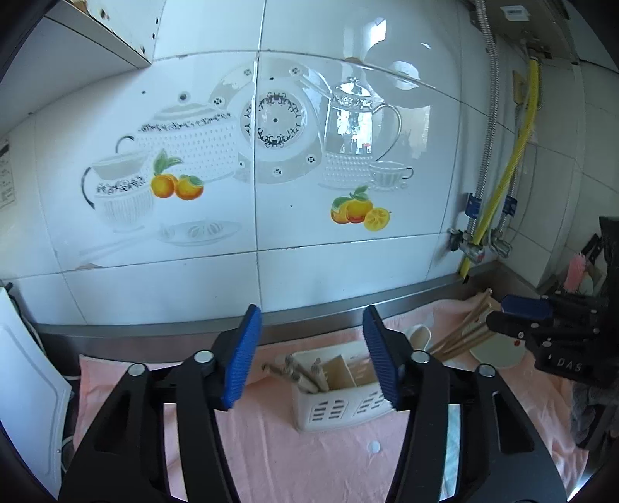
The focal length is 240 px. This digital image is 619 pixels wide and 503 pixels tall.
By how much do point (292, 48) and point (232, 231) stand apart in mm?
234

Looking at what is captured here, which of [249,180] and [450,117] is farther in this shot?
[450,117]

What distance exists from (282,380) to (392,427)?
0.653 feet

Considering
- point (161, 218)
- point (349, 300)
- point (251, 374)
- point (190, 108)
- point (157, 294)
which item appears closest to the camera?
point (190, 108)

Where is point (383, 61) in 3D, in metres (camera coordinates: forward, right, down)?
(0.230, 0.095, -0.249)

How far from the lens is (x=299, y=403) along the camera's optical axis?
23.3 centimetres

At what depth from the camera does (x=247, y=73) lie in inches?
7.84

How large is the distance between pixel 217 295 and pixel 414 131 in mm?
370

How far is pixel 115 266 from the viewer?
242mm

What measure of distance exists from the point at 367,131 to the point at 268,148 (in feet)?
0.420

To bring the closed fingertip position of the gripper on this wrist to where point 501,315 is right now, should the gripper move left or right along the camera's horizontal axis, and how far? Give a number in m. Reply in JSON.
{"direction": "right", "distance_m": 0.157}

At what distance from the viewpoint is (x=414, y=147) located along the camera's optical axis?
0.998ft

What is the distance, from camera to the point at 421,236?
39.0cm

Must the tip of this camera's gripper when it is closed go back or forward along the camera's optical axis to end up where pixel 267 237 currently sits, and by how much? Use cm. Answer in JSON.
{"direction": "forward", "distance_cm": 17.0}

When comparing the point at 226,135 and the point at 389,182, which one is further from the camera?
the point at 389,182

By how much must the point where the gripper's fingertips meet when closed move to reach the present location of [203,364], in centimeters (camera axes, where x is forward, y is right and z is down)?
(-5.4, -4.1, 0.8)

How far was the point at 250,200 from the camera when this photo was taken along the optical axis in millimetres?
271

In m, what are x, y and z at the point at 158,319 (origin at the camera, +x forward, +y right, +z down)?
(0.299, -0.235, 0.105)

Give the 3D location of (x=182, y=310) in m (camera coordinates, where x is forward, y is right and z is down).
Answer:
(0.307, -0.192, 0.089)

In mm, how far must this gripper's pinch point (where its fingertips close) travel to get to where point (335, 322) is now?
264

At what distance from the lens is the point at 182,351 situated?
30.9cm

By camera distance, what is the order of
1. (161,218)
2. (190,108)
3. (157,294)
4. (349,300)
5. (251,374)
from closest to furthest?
(190,108) → (161,218) → (157,294) → (251,374) → (349,300)

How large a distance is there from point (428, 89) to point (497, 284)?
0.564 meters

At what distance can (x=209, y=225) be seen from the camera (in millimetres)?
267

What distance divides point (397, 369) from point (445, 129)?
0.377 meters

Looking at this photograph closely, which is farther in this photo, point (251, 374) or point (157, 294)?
point (251, 374)

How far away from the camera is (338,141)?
0.884 ft
